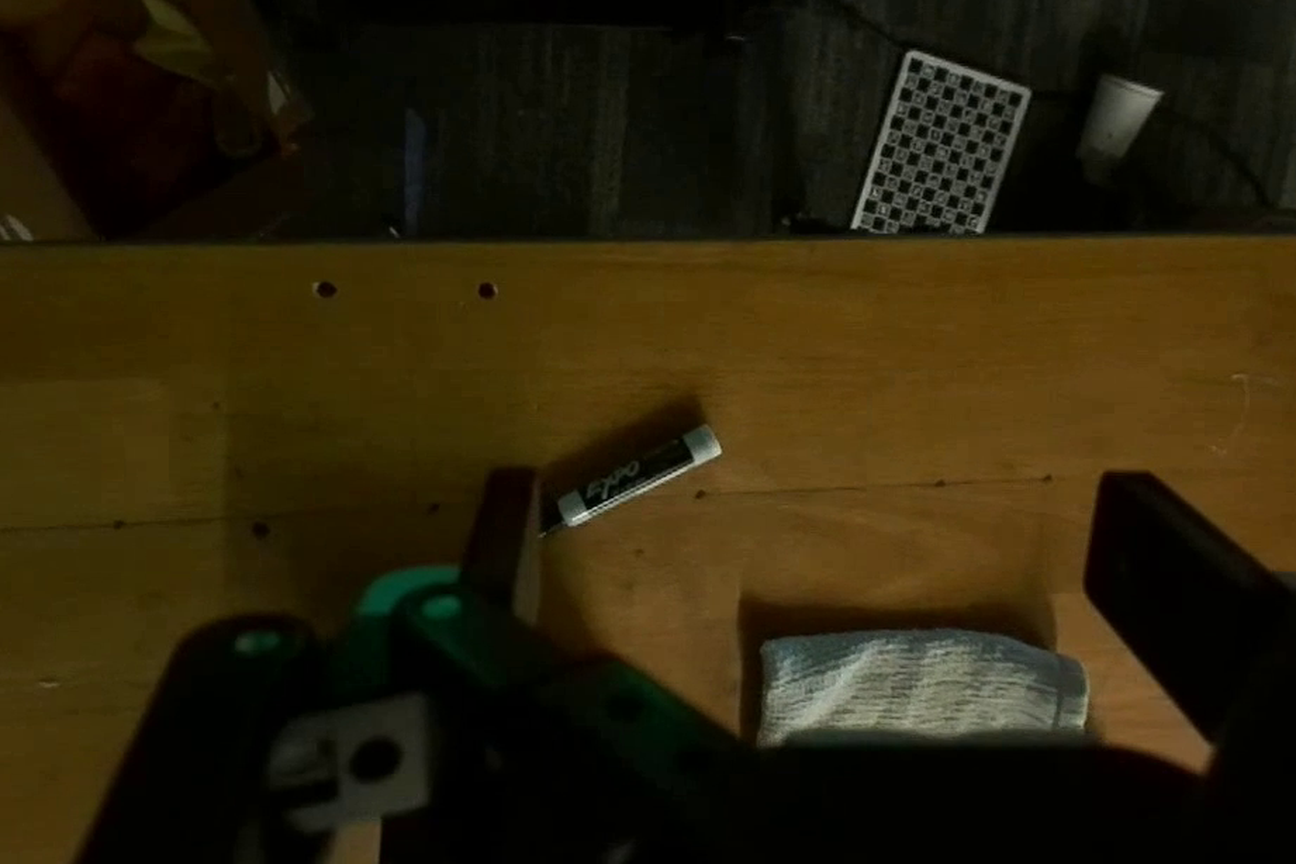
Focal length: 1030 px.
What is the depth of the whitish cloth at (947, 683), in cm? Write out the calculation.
Real span ~ 19.3 cm
Edge pixels: (765, 691), (1085, 677)
Span in the image = sqrt((1085 - 765)**2 + (691 - 677)**2) = 320 px
Distance = focal length * real span / span in the image = 1030 * 19.3 / 320 = 62.1 cm
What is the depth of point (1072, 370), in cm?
60.2
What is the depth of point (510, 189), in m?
1.405
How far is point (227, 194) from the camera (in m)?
1.165
